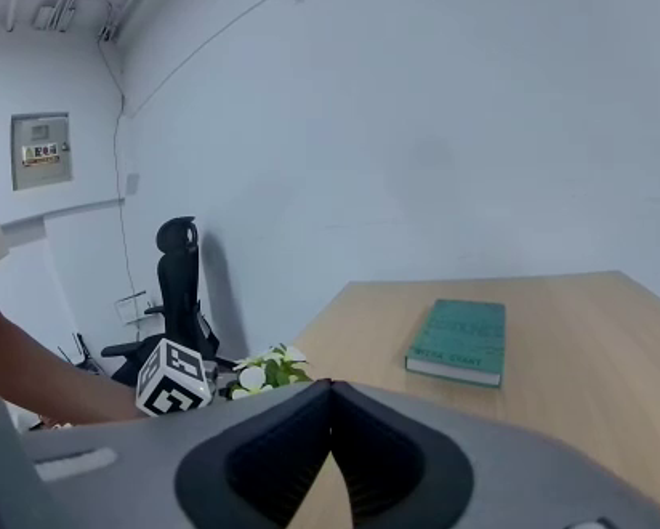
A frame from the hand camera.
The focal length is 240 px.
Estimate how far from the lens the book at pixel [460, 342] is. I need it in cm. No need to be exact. 41 cm
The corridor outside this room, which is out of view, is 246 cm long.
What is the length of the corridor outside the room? 246 cm
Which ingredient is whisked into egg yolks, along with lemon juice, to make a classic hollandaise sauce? Melted butter
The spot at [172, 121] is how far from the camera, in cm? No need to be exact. 120 cm
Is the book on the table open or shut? The book is shut.
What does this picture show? A gripper's view of a light wooden table with a green book on it, with an office chair and white flowers off to the left.
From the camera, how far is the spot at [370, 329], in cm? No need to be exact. 58 cm
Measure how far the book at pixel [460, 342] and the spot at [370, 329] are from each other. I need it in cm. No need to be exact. 23 cm
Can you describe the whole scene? A dark gripper points toward a pale wooden table with a green hardcover book lying on it. To the left are white flowers with green leaves, a cube with black-and-white markers, part of someone's arm and a black office chair. The walls are plain and pale, with a grey metal box mounted on the left one.
